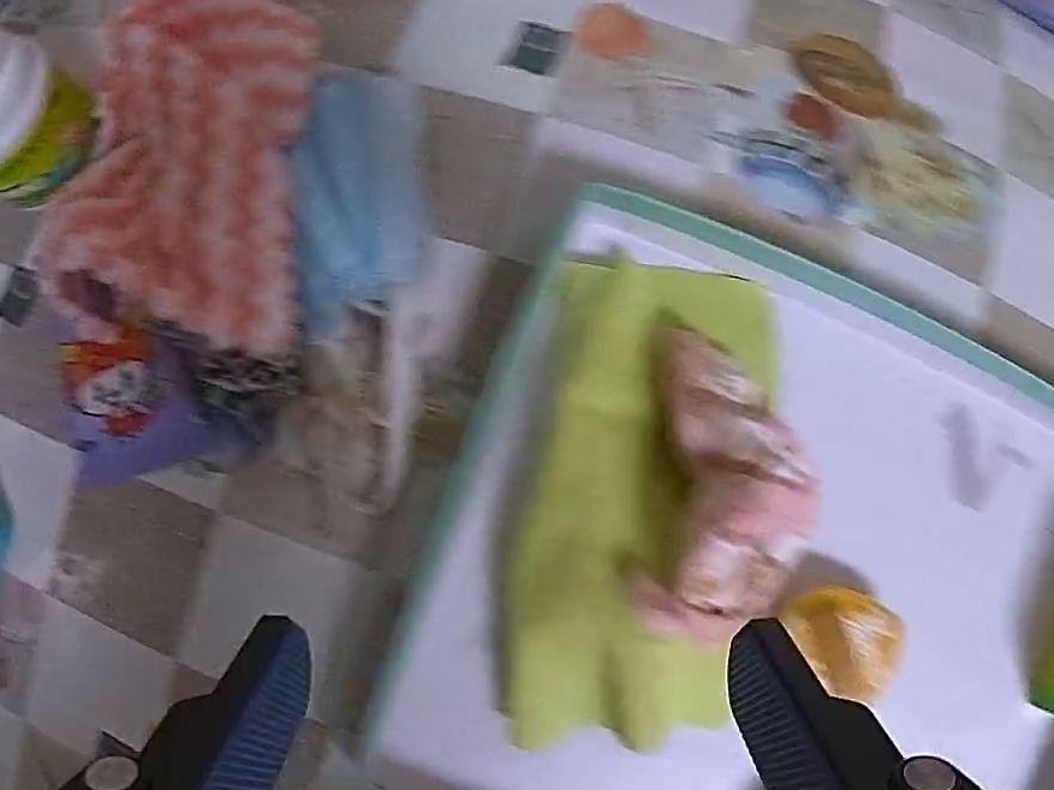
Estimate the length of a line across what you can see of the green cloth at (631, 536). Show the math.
Physical span ≈ 16.4 cm
Opposite edges: (606, 726), (668, 268)
Span in pixels = sqrt((668 - 606)^2 + (726 - 268)^2) = 462 px
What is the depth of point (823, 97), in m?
0.273
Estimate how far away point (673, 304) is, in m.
0.261
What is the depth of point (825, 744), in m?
0.079
